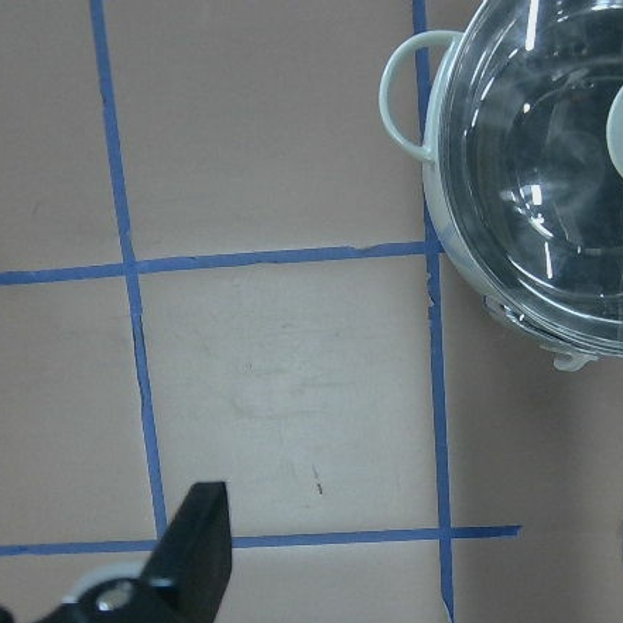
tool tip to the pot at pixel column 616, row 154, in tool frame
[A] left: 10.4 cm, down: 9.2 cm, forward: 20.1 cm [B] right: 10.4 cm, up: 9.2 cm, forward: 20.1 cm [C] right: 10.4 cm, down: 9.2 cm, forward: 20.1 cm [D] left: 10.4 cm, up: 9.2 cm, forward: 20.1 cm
B
